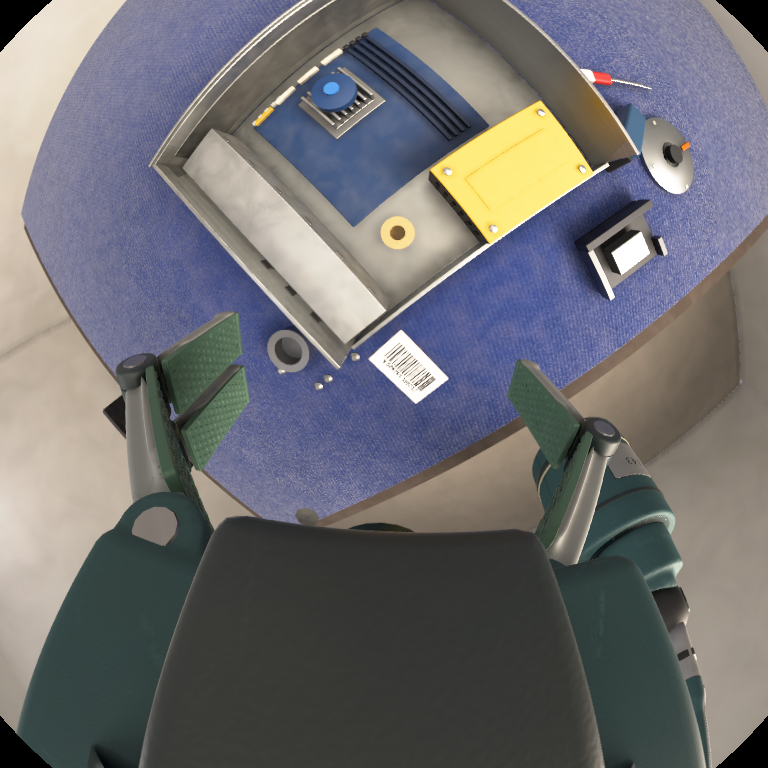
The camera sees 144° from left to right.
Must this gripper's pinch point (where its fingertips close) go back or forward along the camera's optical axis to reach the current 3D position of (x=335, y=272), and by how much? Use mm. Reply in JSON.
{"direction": "forward", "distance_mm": 261}

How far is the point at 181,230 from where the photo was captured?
507 millimetres

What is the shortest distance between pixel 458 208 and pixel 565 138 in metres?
0.213

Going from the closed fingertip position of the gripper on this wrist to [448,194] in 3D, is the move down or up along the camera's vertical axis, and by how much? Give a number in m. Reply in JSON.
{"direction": "up", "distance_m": 0.265}

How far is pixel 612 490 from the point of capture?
474mm

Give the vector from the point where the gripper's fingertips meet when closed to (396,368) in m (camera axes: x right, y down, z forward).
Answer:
(0.028, -0.021, 0.433)

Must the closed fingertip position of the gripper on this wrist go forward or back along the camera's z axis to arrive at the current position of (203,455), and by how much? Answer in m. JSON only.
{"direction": "back", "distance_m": 0.045}

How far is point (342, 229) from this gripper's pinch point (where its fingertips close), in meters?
0.405

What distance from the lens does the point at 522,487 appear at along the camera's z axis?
1.786 m

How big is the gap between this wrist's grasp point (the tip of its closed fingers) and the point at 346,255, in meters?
0.358

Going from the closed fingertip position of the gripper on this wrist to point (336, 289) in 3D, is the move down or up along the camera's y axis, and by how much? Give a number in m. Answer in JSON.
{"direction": "up", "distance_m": 0.135}

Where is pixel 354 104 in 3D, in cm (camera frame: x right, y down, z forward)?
(-4.8, -45.2, 34.7)

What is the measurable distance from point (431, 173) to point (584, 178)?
236 millimetres

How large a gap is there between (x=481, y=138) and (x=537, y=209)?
5.13 inches

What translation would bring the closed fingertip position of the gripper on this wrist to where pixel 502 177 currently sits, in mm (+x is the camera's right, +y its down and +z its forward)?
(169, -280, 162)

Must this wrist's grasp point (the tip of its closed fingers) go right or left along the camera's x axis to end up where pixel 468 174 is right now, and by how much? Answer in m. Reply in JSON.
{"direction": "right", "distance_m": 0.121}

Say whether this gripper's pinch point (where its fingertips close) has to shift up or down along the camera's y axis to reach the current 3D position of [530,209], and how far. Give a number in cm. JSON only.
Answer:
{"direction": "up", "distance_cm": 24.1}

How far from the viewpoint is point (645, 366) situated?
1.292 metres

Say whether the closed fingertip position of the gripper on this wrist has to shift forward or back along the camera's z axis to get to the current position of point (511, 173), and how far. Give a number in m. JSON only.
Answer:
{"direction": "forward", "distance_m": 0.157}

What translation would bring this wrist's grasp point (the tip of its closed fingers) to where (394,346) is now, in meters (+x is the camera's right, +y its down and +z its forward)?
(0.023, -0.063, 0.411)
